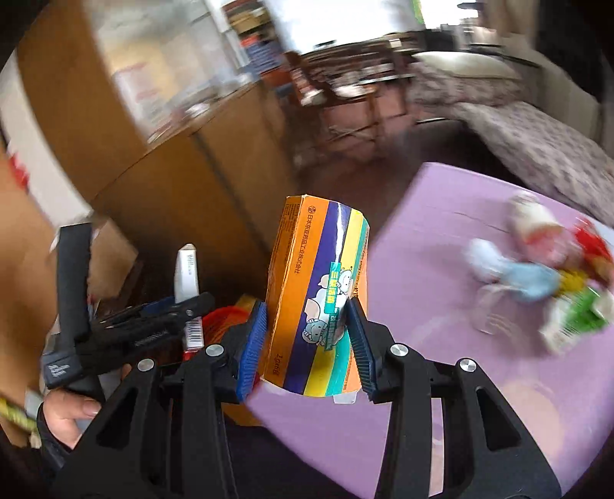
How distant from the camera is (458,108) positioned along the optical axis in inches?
36.82

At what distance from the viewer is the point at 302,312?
112 mm

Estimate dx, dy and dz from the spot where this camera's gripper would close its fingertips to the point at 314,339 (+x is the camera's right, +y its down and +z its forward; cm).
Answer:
(0.2, 1.0, -1.8)

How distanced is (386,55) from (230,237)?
6.370 ft

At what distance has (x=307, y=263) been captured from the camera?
0.376 ft

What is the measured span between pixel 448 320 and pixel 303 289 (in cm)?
18.3

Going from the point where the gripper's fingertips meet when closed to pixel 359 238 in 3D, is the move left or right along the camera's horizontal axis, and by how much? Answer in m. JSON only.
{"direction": "right", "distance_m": 0.026}

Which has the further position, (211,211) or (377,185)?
(377,185)

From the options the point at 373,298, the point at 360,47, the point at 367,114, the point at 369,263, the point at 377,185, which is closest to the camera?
the point at 373,298

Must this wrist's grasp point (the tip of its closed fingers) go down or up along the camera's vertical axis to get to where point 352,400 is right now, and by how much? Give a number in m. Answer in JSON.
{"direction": "down", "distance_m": 0.067}

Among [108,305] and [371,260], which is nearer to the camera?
[371,260]

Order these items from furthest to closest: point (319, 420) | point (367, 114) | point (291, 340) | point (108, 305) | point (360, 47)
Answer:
point (367, 114), point (360, 47), point (108, 305), point (319, 420), point (291, 340)

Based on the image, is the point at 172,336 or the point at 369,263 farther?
the point at 369,263

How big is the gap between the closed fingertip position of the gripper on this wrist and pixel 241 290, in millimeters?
804

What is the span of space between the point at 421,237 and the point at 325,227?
0.22 m

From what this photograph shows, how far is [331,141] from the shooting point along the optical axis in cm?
157.0

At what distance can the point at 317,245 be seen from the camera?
4.53 inches

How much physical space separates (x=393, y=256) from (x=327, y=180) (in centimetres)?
119.0

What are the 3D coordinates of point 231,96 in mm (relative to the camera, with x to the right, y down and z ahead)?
(-262, -515, 667)

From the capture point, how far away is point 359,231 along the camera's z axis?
0.398ft

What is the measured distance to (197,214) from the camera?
612 mm

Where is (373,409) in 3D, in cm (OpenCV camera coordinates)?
(6.1, 15.1, 17.4)

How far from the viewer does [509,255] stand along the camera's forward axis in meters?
0.22

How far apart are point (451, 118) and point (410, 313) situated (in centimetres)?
133.7

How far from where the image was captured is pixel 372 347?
0.08 metres

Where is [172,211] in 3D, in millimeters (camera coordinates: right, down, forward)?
(-392, -101, 598)

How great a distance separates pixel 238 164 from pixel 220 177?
12.4 centimetres
